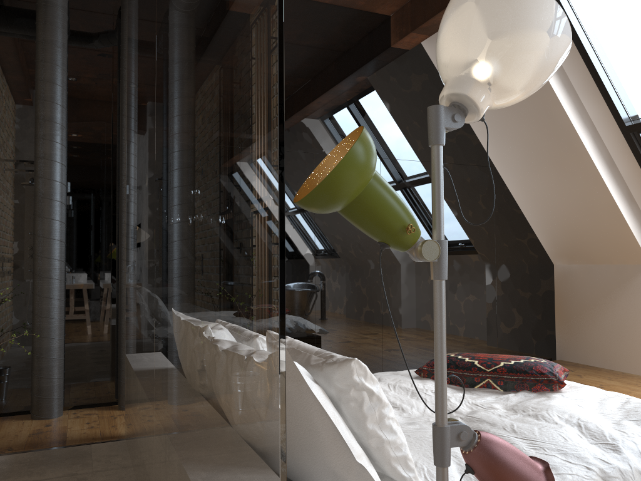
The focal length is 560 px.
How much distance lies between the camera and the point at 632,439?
198 centimetres

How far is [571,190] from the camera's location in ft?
16.7

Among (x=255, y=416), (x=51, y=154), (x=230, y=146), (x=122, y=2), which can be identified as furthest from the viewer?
(x=122, y=2)

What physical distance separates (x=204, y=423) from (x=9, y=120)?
3566mm

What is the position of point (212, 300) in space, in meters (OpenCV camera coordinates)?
(-0.23, 0.13, 1.17)

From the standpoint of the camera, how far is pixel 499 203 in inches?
223

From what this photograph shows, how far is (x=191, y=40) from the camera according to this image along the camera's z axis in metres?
1.42

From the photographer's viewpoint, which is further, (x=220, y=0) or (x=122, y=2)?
(x=122, y=2)

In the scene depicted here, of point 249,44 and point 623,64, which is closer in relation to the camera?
point 249,44

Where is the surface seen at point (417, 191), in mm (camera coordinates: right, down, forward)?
(920, -461, 5280)

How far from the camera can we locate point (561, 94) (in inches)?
181

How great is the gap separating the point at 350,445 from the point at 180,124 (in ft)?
3.21

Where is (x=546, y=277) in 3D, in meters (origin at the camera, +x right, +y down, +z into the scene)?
(2.40, 0.39, 5.88)

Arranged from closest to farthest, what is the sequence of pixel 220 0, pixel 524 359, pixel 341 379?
pixel 220 0 → pixel 341 379 → pixel 524 359

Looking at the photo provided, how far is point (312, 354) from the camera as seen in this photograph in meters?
1.79

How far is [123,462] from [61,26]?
9.62 feet

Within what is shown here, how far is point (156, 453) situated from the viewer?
6.47ft

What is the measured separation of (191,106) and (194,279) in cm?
44

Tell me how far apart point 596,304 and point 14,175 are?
522 cm

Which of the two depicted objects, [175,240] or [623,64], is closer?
[175,240]

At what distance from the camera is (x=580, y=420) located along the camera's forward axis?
7.15ft

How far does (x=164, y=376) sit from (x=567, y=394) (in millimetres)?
1852

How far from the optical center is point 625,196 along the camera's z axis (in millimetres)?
4839
